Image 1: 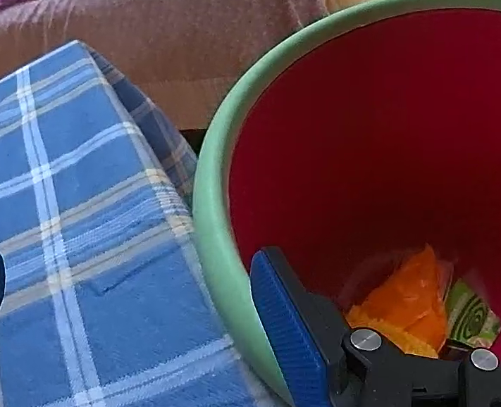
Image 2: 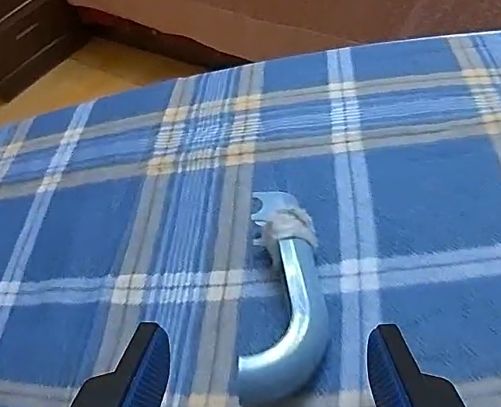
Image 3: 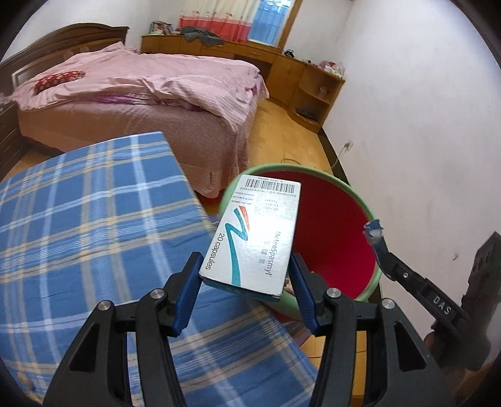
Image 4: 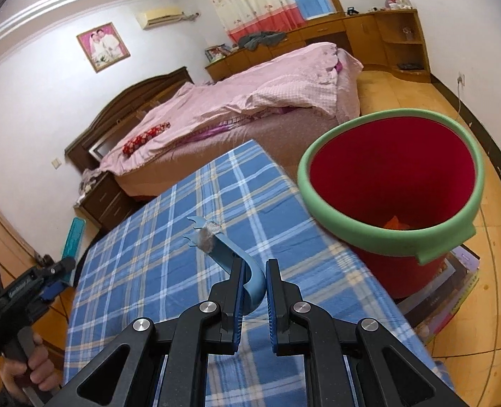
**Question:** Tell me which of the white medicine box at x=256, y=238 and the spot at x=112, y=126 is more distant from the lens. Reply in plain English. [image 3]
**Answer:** Of the white medicine box at x=256, y=238 and the spot at x=112, y=126, the camera is farther from the spot at x=112, y=126.

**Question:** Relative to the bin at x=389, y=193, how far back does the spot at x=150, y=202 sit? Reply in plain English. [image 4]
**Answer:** The depth of the spot at x=150, y=202 minus the depth of the bin at x=389, y=193 comes out to 15.4 cm.

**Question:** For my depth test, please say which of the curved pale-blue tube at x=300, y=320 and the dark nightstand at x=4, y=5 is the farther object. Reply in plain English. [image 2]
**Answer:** Of the two, the curved pale-blue tube at x=300, y=320 and the dark nightstand at x=4, y=5, the farther is the dark nightstand.

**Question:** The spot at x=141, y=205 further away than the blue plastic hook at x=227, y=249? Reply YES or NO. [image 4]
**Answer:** YES.

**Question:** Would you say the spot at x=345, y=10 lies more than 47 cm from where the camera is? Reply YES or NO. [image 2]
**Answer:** YES.

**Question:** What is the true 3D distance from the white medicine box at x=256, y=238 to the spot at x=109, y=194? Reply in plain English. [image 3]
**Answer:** The real-world distance between the white medicine box at x=256, y=238 and the spot at x=109, y=194 is approximately 21.0 cm.

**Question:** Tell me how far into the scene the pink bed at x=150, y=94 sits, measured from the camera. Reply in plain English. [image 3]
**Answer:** The range from the camera to the pink bed at x=150, y=94 is 61.2 cm.

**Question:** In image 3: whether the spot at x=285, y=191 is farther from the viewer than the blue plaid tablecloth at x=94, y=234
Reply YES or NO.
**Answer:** NO.

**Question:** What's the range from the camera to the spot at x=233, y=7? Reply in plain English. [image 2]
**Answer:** The z-distance from the camera to the spot at x=233, y=7 is 99.8 cm.

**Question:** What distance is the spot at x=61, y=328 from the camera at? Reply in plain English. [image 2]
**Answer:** The spot at x=61, y=328 is at a depth of 17.4 cm.

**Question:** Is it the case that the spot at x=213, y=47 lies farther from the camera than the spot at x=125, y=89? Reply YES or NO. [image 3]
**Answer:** YES.

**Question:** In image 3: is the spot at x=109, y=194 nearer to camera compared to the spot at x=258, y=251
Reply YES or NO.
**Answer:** NO.

